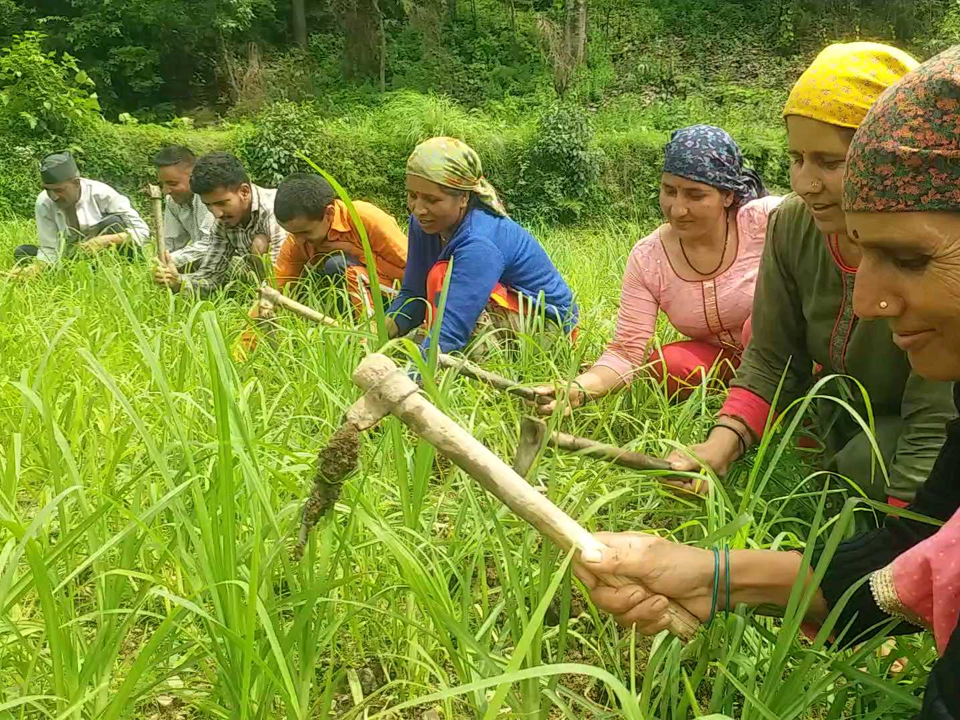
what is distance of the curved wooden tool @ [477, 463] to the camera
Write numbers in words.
three feet
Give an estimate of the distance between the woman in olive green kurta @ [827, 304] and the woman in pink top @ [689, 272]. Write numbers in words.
two feet
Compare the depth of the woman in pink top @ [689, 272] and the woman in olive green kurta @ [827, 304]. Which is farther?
the woman in pink top
